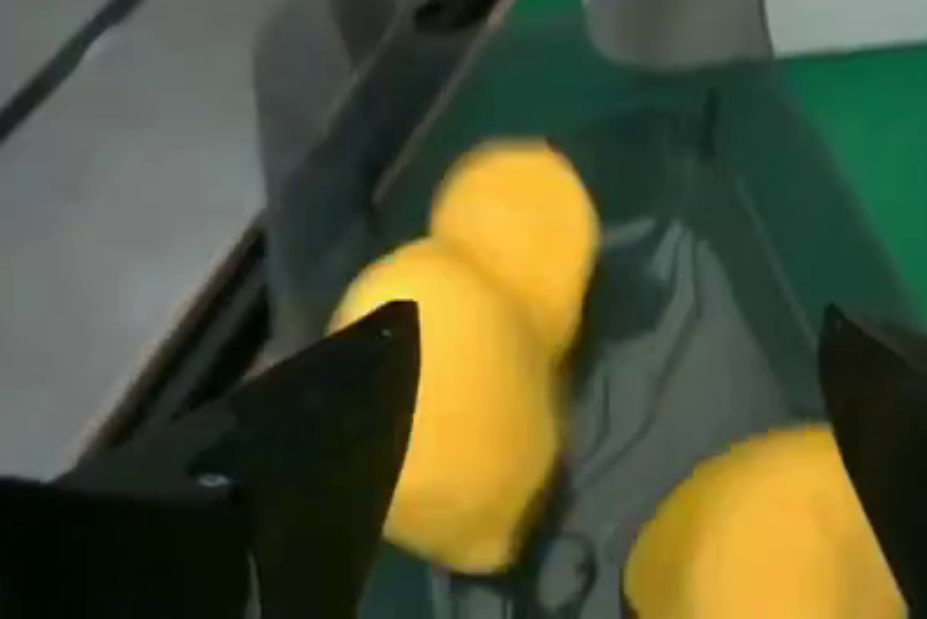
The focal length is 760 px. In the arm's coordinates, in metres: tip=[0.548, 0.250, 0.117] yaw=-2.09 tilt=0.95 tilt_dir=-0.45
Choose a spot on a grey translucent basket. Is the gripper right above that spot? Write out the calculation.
Grey translucent basket: at (778, 248)
Where the gripper would land: (628, 529)
Offset right in the picture ≈ 0.057 m
Offset up in the picture ≈ 0.091 m
Picture right, in the arm's axes = (cos(yaw), sin(yaw)) = (cos(-2.09), sin(-2.09)) = (-0.496, -0.868)
Picture up, in the arm's axes = (-sin(yaw), cos(yaw)) = (0.868, -0.496)
Move = offset right * picture right + offset up * picture up = 0.057 * (-0.496, -0.868) + 0.091 * (0.868, -0.496) = (0.051, -0.095) m
Target = tip + move = (0.548, 0.250) + (0.051, -0.095) = (0.599, 0.155) m
Distance to move = sqrt(0.051^2 + (-0.095)^2) = 0.108 m
Lined up (within 0.02 m)? 0.108 >= 0.02, so no
